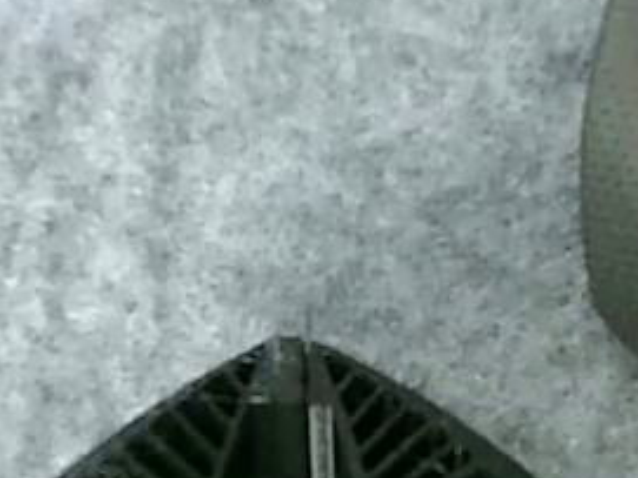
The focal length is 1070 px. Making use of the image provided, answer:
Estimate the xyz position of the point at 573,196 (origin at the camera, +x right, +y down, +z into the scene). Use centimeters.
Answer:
(2.9, -0.5, 12.1)

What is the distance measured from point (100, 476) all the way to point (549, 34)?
6.6 cm

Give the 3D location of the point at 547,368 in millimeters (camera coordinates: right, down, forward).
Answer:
(27, 15, 125)

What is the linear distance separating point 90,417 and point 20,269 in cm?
2.0

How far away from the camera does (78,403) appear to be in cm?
13.0

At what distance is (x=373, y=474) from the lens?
102mm

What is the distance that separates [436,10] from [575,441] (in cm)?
5.3

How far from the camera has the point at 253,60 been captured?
119 mm

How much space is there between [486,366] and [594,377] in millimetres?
13

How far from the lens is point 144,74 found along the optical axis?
12.0 centimetres

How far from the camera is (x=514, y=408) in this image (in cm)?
12.7

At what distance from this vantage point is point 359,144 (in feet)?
0.395

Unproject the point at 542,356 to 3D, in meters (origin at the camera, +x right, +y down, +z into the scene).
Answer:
(0.026, 0.014, 0.125)

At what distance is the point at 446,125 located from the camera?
0.119 m

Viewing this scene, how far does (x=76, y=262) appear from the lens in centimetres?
12.6

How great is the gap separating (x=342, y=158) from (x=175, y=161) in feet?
0.062

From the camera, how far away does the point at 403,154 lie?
120 millimetres
